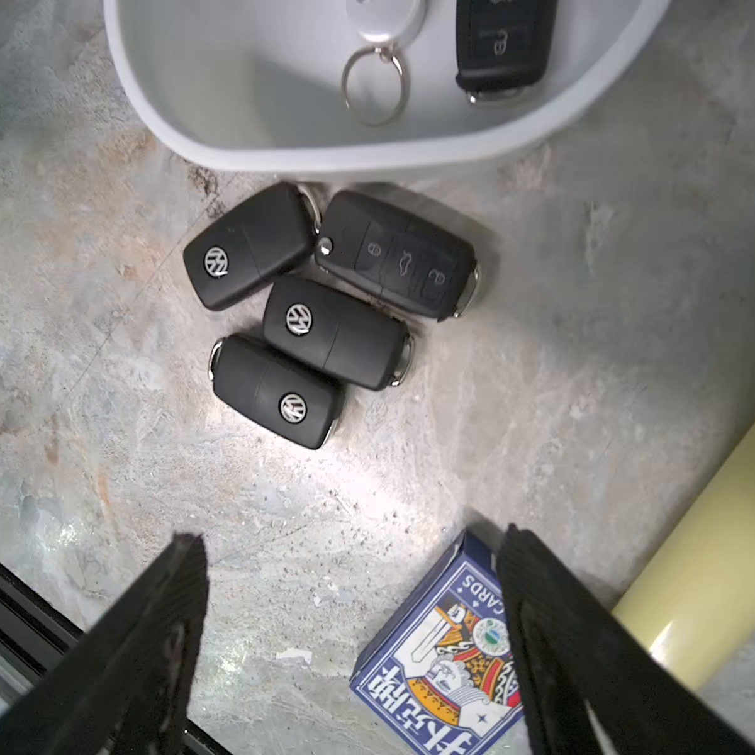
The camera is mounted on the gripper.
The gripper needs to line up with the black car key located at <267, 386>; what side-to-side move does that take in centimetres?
3.5 left
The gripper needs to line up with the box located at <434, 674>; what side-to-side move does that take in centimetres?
3.9 right
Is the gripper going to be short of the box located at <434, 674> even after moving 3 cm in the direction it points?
yes
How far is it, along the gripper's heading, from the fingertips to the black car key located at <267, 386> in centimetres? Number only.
10.8
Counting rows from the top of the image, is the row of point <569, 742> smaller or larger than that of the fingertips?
larger
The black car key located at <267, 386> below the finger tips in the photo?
no
